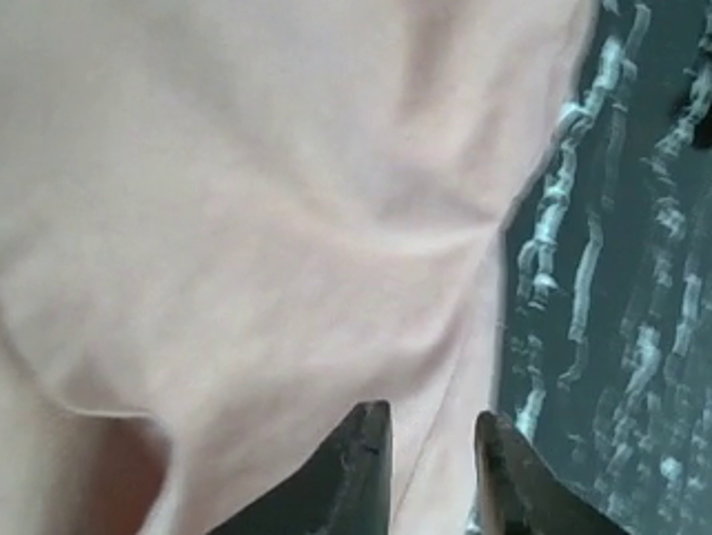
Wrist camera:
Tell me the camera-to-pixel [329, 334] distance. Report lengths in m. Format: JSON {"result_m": 0.250}
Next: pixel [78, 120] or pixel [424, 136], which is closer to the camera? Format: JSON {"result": "pixel [78, 120]"}
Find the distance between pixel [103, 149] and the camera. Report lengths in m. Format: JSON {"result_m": 0.182}
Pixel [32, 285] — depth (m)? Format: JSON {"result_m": 0.180}
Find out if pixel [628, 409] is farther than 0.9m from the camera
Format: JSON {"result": false}
